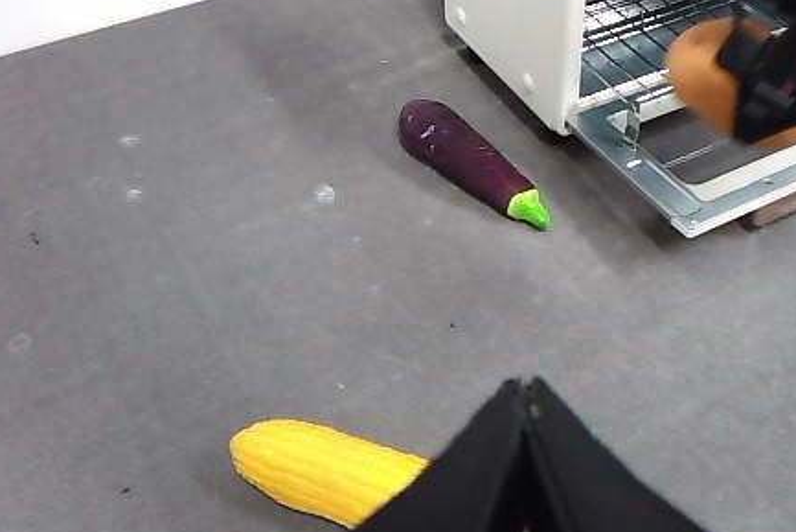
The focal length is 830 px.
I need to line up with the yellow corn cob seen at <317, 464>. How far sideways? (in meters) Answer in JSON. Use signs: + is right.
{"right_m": -0.112}

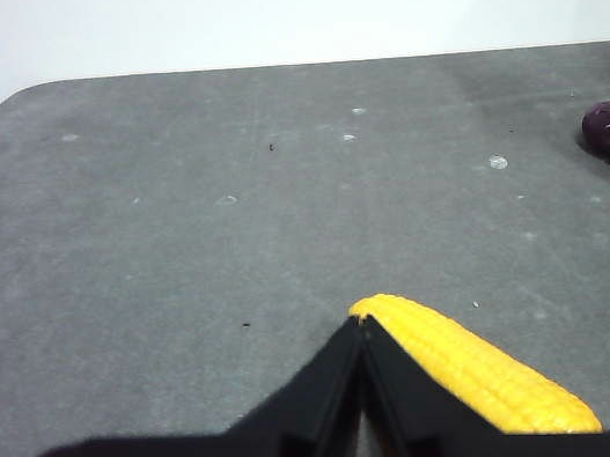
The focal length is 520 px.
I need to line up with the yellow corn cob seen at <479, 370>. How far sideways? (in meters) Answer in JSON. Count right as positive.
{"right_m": 0.047}

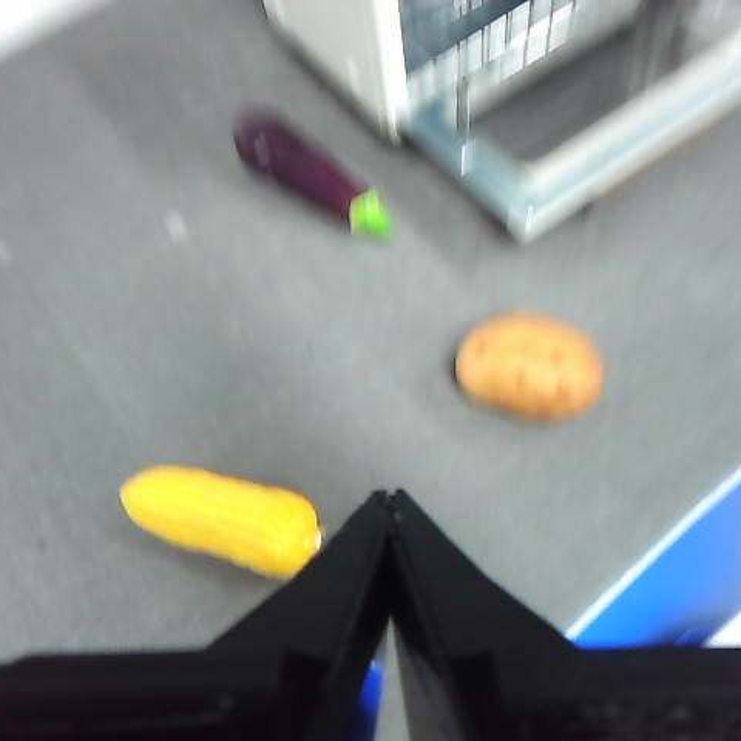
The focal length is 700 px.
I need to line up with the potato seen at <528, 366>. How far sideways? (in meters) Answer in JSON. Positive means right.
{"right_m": 0.086}

